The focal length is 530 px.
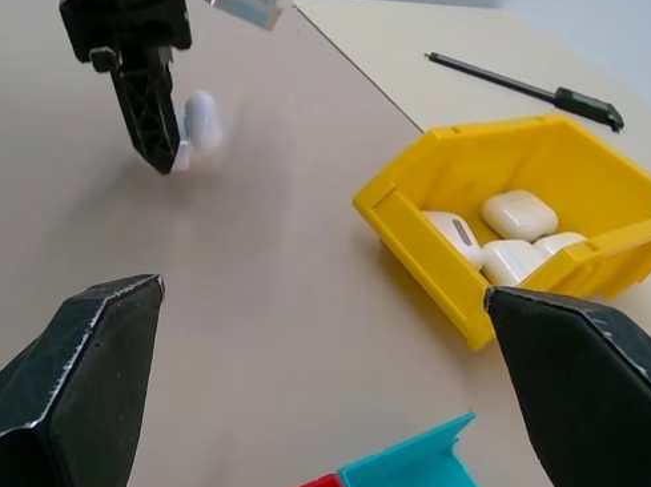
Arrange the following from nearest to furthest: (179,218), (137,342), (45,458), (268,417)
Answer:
(45,458)
(137,342)
(268,417)
(179,218)

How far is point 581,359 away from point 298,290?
0.761 ft

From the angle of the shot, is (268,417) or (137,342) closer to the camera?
(137,342)

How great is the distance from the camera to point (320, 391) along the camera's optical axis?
255 mm

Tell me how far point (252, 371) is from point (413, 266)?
0.108m

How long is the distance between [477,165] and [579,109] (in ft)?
1.213

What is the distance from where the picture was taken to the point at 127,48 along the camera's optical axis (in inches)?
10.03

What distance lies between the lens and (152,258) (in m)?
0.289

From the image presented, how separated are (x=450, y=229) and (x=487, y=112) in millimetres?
287

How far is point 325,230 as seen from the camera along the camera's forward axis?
0.347 meters

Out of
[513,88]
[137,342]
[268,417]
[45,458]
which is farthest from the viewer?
[513,88]

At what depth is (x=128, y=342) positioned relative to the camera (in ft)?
0.258

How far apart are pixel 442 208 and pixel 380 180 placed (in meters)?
0.069

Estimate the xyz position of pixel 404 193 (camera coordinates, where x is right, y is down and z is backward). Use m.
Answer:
(0.048, -0.031, -0.333)

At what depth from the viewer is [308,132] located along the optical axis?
1.448 feet

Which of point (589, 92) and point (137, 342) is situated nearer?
point (137, 342)

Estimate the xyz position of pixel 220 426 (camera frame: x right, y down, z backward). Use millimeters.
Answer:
(-46, 80, -226)

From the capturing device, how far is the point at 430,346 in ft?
0.977

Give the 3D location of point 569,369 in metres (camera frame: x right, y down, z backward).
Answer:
(0.035, 0.018, -0.077)

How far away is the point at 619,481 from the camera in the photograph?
0.068 metres

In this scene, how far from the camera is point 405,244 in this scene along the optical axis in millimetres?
307

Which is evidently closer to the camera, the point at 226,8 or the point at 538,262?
the point at 226,8
